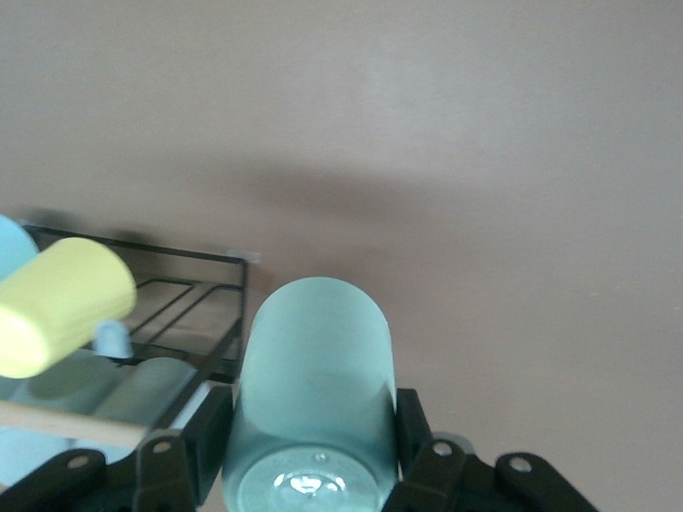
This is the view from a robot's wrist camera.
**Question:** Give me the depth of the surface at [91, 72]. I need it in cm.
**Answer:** approximately 35.7 cm

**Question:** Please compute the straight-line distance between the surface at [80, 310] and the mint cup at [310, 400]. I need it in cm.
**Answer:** approximately 22.2 cm

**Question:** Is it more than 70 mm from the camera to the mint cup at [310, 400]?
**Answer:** yes

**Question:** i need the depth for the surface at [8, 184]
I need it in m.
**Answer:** approximately 0.390 m

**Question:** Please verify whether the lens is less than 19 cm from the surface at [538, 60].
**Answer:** no

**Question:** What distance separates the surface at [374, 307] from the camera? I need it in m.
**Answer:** approximately 0.195 m

